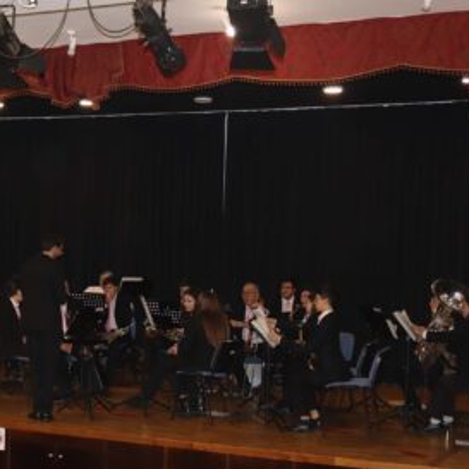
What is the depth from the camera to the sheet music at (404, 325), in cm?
907.8
